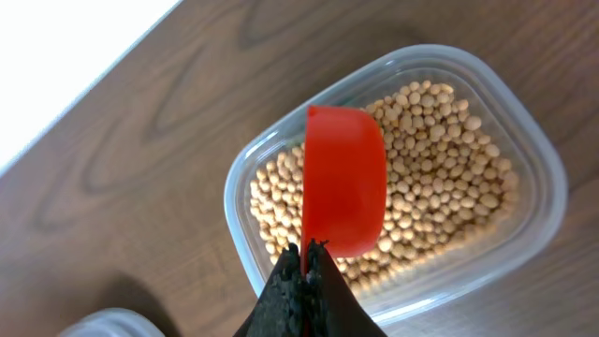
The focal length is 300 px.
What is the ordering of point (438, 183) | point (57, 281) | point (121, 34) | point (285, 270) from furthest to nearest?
point (57, 281), point (121, 34), point (438, 183), point (285, 270)

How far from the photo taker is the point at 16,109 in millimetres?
333

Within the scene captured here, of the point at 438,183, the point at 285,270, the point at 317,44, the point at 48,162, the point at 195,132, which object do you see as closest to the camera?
the point at 285,270

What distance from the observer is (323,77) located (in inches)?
9.78

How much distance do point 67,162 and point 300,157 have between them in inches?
12.52

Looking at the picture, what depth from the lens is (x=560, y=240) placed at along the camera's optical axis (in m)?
0.18

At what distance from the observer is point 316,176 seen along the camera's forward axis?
0.10 m

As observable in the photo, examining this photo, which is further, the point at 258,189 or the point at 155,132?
the point at 155,132

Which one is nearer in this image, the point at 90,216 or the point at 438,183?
the point at 438,183

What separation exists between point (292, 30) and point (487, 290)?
0.802 feet

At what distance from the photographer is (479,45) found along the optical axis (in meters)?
0.21

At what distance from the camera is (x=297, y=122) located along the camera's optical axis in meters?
0.18

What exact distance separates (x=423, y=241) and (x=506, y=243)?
44 millimetres

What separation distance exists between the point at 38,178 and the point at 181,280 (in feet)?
0.82

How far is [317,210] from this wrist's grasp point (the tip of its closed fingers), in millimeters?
22

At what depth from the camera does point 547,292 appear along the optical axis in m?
0.18

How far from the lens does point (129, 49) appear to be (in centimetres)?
33.4

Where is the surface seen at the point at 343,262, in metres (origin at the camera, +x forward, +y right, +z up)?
(0.176, 0.028, -0.056)

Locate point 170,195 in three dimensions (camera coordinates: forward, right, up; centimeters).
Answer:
(29.0, -12.0, -2.7)

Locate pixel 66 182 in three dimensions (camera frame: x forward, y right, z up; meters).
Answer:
(0.349, -0.267, -0.018)

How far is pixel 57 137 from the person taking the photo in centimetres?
36.7

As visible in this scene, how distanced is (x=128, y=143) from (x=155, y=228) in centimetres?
9.8

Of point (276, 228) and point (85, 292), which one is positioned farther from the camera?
point (85, 292)

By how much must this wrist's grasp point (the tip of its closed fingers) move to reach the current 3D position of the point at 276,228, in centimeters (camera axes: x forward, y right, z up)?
(8.9, -1.2, -0.3)

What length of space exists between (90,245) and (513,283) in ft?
1.25

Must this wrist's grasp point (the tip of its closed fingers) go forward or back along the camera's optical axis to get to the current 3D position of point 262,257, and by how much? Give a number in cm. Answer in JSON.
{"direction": "forward", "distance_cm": 8.2}

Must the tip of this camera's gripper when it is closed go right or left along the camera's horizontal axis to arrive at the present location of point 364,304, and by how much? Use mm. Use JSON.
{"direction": "right", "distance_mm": 34}
